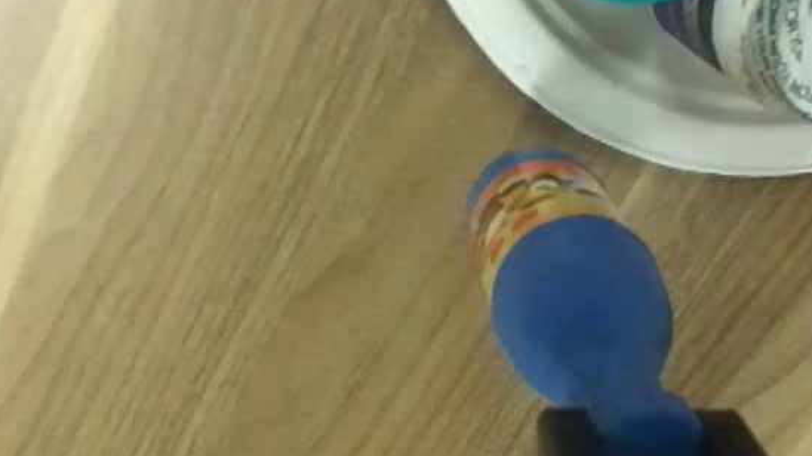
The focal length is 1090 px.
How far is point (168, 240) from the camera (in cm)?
31.3
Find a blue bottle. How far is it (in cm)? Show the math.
Pixel: (584, 307)
Endpoints: (500, 346), (670, 306)
Apparent size = sqrt((670 - 500)^2 + (346 - 306)^2) = 175 px
Physical size ≈ 3.2 cm
Depth = focal length * physical size / apparent size = 1090 * 3.2 / 175 = 19.9 cm
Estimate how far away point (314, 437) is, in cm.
35.2
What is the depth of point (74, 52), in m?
0.285
